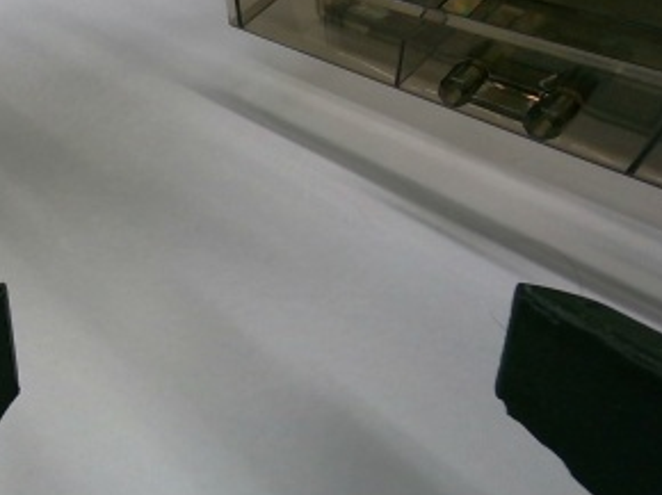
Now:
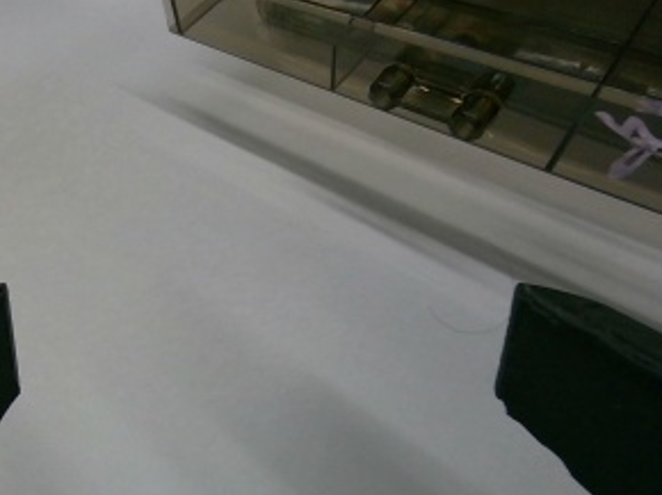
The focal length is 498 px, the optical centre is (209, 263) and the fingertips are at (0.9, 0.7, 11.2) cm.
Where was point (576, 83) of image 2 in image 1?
out of view
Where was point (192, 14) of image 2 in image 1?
[255, 7]
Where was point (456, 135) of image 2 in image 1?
[530, 134]
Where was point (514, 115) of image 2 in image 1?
[590, 120]
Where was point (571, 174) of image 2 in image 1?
[654, 181]
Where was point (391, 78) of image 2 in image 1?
[464, 73]
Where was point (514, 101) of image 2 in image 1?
[592, 105]
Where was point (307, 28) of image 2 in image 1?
[369, 26]
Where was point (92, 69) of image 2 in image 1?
[150, 61]
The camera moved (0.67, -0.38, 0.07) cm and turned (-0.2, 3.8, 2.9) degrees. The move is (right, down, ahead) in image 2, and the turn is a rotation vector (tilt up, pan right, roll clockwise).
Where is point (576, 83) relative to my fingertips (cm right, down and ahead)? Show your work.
In image 1: out of view, so can't triangulate
Depth by eye: about 12.2 cm
Right of the camera = (x - centre x) * depth / focal length = (576 - 209) * 12.2 / 498 = 9.0 cm
Down from the camera = (y - centre y) * depth / focal length = (83 - 263) * 12.2 / 498 = -4.4 cm
From the fingertips = (right, down, depth) - fingertips = (9.0, -4.4, 12.2) - (0.9, 0.7, 11.2) = (8.1, -5.1, 1.0) cm
Between the fingers? no
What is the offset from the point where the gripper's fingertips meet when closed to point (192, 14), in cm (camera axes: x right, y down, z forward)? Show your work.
In image 1: (255, 7)
Lens distortion: small
With the camera's turn undone = (255, 7) rotated by (0.2, -3.8, -2.9) degrees = (209, 4)
Shift in x = 209 - 192 = 17 px
Pixels from centre = 209 - 209 = 0 px
Depth = (focal length * move right - pixels from centre * move ahead) / shift = (498 * 0.67 - 0 * 0.07) / 17 = (333.66 - 0) / 17 = 333.66 / 17 = 19.6 cm
Right of the camera = (x - centre x) * depth / focal length = (192 - 209) * 19.6 / 498 = -0.7 cm
Down from the camera = (y - centre y) * depth / focal length = (14 - 263) * 19.6 / 498 = -9.8 cm
From the fingertips = (right, down, depth) - fingertips = (-0.7, -9.8, 19.6) - (0.9, 0.7, 11.2) = (-1.6, -10.5, 8.4) cm
Between the fingers? no
